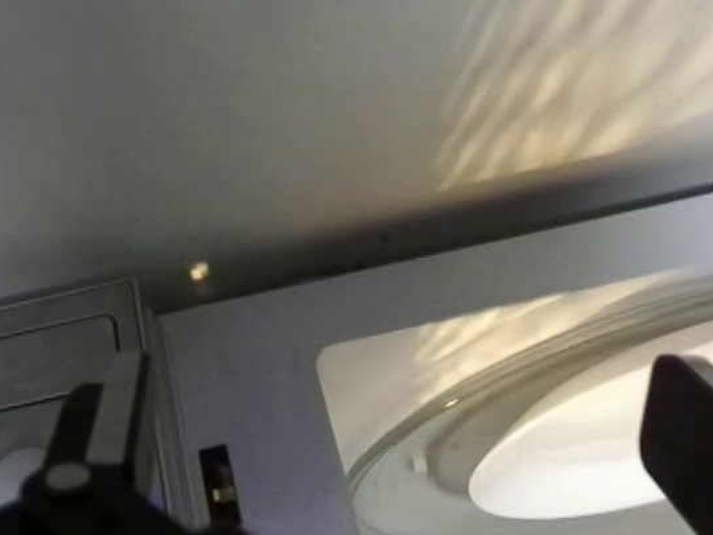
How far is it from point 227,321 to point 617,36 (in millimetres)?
157

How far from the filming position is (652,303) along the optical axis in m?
0.346

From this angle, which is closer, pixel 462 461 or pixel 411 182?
pixel 411 182

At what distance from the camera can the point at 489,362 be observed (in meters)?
0.352

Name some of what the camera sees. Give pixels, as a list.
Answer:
- glass turntable (408, 493)

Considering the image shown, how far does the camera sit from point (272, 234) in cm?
32.7

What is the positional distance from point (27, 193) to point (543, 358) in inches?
7.84

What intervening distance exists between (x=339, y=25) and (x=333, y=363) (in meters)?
0.124

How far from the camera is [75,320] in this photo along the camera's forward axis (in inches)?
11.33

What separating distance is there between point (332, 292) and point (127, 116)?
0.106 metres

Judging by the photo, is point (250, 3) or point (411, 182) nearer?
point (250, 3)

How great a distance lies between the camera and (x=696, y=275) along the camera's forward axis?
0.343m

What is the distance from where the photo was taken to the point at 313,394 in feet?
1.016

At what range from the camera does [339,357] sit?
32.4 cm

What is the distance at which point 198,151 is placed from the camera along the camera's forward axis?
0.918 feet

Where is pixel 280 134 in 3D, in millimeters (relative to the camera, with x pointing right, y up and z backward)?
(-24, 42, -284)

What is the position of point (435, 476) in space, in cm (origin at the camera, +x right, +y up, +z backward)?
(3.4, -9.5, -42.2)

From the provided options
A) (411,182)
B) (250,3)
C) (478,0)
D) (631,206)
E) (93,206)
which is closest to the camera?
(250,3)
